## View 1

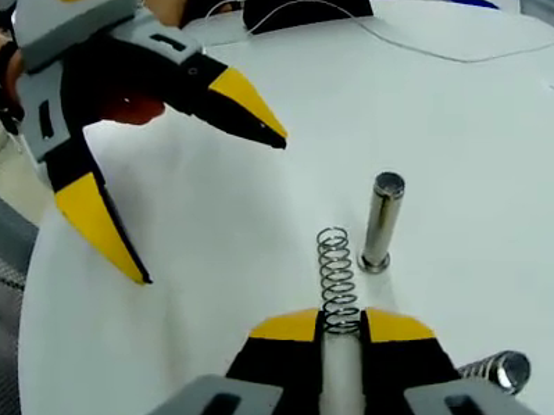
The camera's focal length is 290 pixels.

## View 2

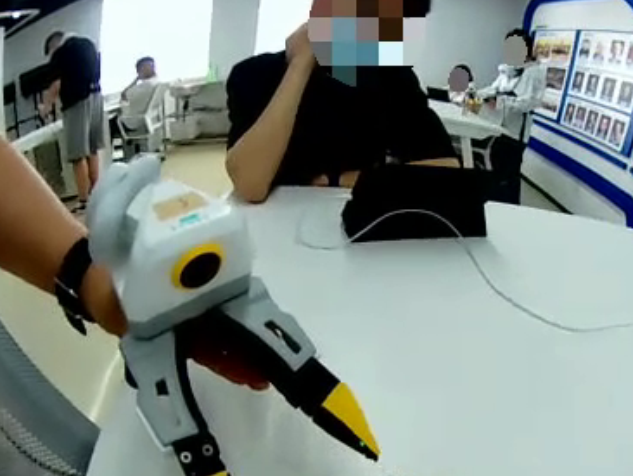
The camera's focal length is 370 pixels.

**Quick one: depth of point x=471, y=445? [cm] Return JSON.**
{"answer_cm": 22.7}

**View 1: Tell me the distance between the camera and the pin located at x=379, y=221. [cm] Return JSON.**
{"answer_cm": 10.9}

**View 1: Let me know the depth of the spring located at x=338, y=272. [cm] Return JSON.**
{"answer_cm": 14.2}

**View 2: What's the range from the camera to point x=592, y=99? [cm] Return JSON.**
{"answer_cm": 240.4}

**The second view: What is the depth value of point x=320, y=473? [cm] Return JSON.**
{"answer_cm": 21.5}

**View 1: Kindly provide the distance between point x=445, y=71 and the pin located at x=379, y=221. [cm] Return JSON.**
{"answer_cm": 26.7}

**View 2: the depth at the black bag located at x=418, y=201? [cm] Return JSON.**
{"answer_cm": 51.4}

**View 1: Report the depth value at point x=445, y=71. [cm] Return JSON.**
{"answer_cm": 26.5}

